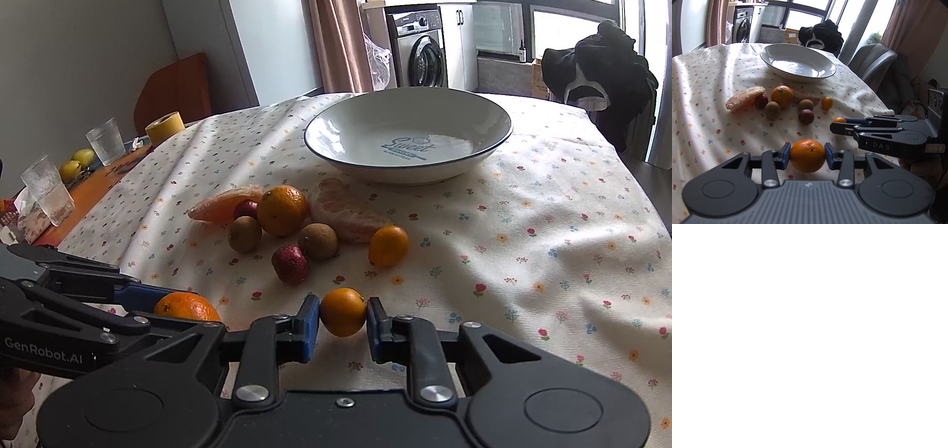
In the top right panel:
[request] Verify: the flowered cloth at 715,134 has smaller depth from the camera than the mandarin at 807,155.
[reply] No
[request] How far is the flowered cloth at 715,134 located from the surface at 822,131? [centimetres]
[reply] 17.3 cm
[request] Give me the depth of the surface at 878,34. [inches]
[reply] 39.0 in
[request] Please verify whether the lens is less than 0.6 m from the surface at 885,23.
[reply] No
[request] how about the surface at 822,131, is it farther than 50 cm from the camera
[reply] No
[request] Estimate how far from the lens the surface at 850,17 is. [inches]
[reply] 48.1 in
